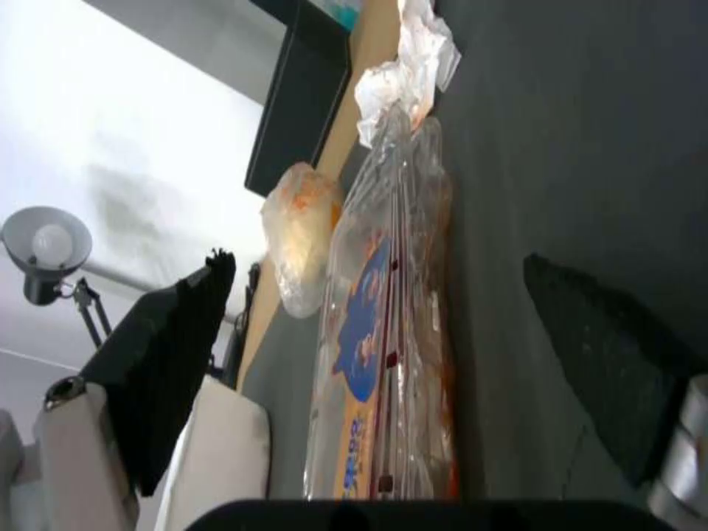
Prompt: what depth is point column 161, row 368 at
A rough figure will do.
Response: 3 in

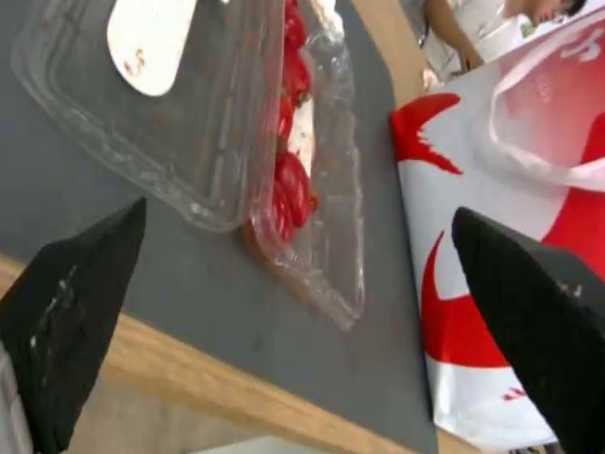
Prompt: what depth is point column 475, row 404 at
A rough figure will do.
Response: 14 in

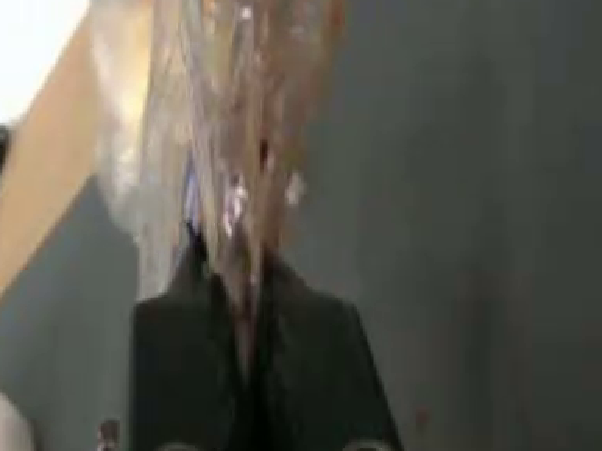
Prompt: what depth is point column 7, row 389 at
A rough figure will do.
Response: 20 in

